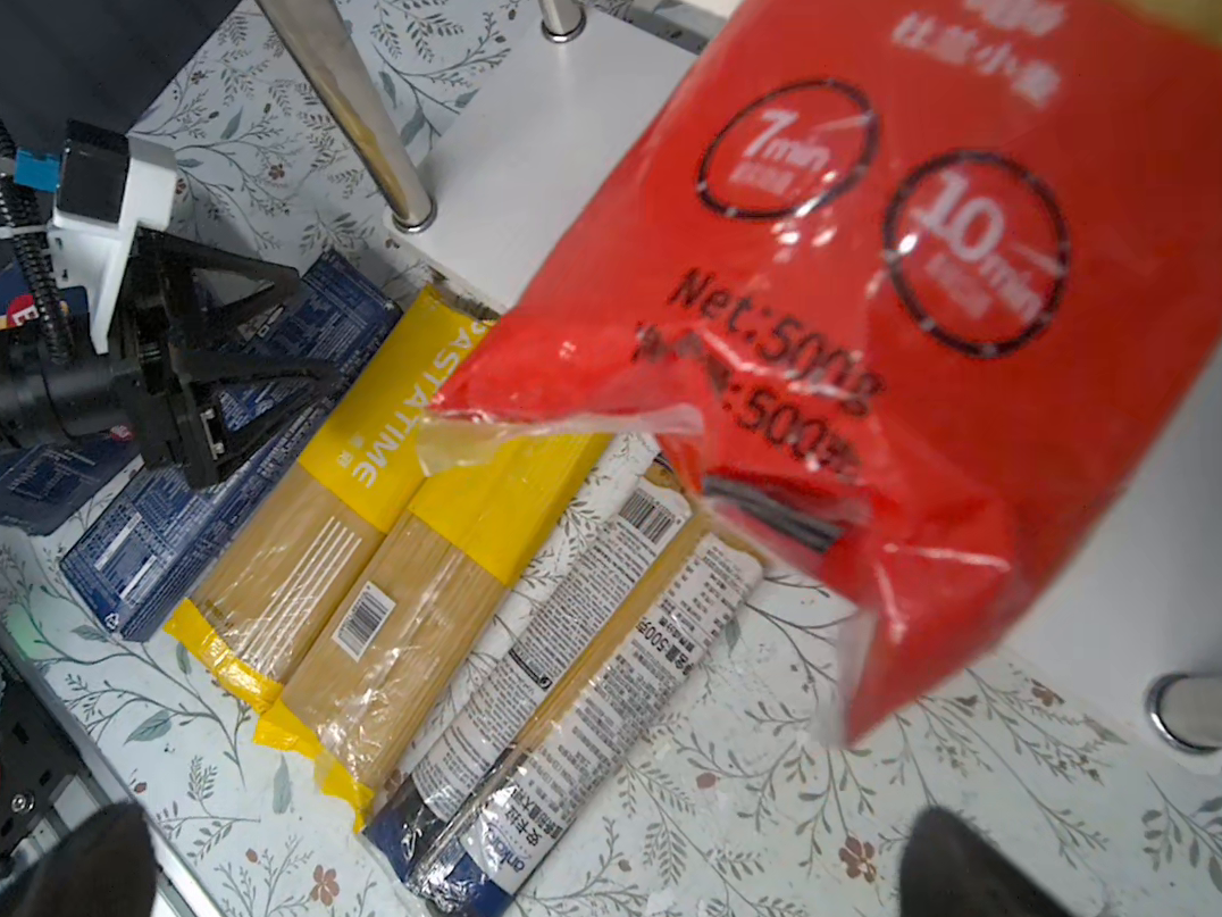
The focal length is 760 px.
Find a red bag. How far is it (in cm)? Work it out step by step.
Pixel: (909, 268)
Endpoints: (682, 83), (1150, 441)
Apparent size = sqrt((1150 - 682)^2 + (441 - 83)^2) = 589 px
Real size: about 6.7 cm
Distance = focal length * real size / apparent size = 760 * 6.7 / 589 = 8.6 cm
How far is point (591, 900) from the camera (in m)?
0.407
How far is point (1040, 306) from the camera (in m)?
0.080
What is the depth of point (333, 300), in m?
0.525
